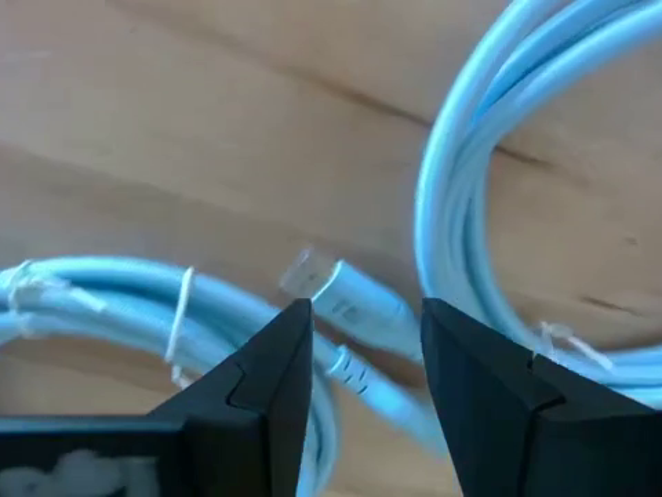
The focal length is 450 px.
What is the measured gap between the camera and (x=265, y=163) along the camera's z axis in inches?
4.81

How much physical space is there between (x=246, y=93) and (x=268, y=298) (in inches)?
2.37

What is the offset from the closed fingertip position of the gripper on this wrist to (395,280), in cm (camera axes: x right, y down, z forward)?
(0.8, -0.8, 2.6)

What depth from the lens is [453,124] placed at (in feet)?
0.341

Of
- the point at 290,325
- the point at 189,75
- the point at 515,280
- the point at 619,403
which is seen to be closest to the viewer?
the point at 619,403

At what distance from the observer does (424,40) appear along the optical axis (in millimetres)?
109

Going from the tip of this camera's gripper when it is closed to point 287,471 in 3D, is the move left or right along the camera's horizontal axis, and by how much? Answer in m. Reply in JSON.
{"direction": "left", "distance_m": 0.019}

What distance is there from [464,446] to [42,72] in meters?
0.133

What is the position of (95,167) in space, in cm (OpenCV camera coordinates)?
(-6.5, -2.2, 12.3)

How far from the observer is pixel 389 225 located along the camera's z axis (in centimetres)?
12.9

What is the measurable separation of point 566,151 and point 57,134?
136 mm

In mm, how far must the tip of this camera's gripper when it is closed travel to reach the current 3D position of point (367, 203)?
35

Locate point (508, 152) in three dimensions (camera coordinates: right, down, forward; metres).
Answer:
(0.048, -0.026, 0.120)

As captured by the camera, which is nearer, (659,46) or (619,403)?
(619,403)

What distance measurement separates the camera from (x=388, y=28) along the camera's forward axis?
0.108 meters

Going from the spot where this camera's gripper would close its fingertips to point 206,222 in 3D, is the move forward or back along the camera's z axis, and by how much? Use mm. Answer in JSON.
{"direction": "forward", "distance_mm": 20}

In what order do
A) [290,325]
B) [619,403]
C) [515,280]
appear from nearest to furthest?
[619,403], [290,325], [515,280]

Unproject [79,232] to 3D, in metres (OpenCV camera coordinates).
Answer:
(-0.074, -0.005, 0.131)

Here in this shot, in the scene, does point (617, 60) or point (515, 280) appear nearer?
point (617, 60)

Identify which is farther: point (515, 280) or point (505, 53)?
point (515, 280)

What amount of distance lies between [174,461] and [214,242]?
0.327ft

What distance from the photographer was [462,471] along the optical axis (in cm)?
9.1

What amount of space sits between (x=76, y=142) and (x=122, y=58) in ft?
0.087

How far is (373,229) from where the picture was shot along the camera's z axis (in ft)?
0.424

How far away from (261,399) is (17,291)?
89mm

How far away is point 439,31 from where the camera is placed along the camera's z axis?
0.108m

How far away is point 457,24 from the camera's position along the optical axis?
4.22 inches
